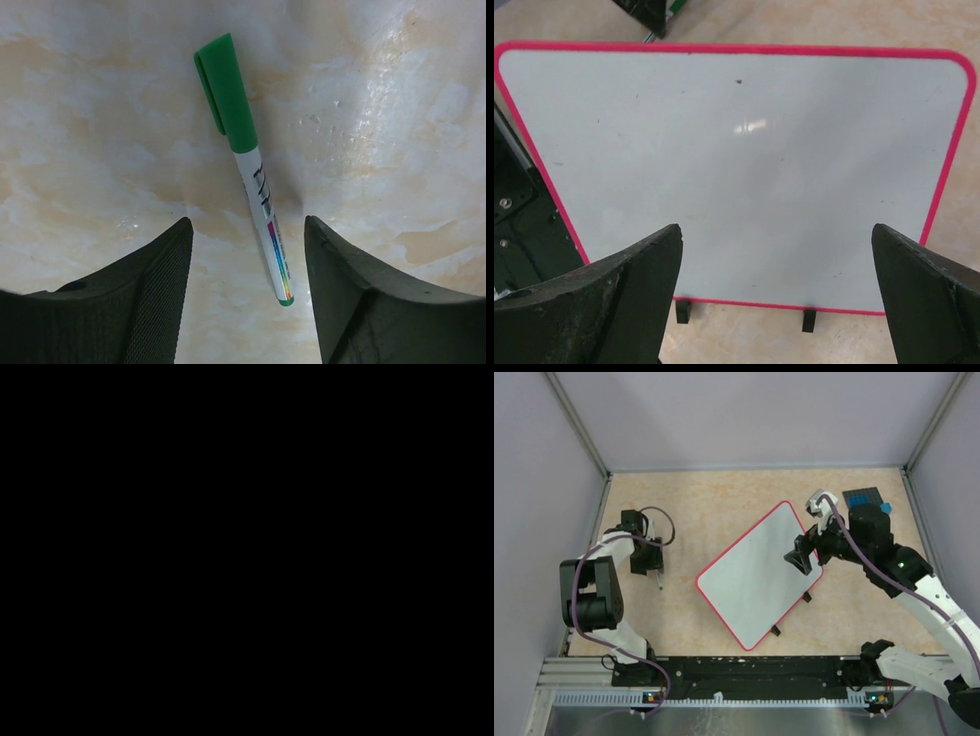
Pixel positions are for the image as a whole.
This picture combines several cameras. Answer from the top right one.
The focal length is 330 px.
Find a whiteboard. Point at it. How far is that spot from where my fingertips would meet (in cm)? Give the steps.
Where the fingertips would meet: at (777, 229), depth ≈ 14.9 cm
Whiteboard: at (730, 174), depth ≈ 27.7 cm
Forward = object depth − fingertip depth = 27.7 − 14.9 = 12.8 cm
Right of the fingertips ≈ -4.3 cm
Down from the fingertips ≈ -2.9 cm
Distance = √(forward² + right² + down²) = √(12.8² + (-4.3)² + (-2.9)²) = 13.8 cm
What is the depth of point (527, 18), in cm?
54.1
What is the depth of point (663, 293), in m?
0.118
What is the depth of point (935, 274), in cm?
8.6
